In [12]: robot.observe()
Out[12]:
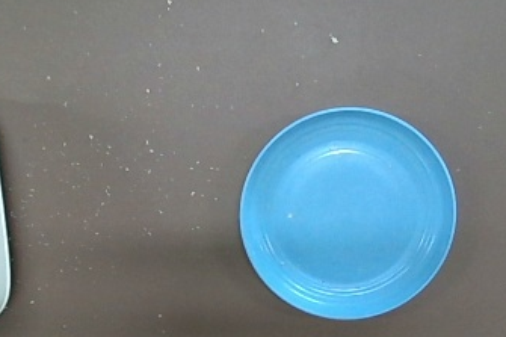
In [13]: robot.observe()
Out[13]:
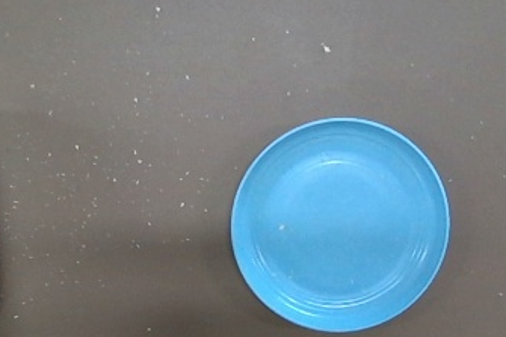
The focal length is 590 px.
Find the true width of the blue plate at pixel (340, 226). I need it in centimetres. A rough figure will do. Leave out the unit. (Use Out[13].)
20
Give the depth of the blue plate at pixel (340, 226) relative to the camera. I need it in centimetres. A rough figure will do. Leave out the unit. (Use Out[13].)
55
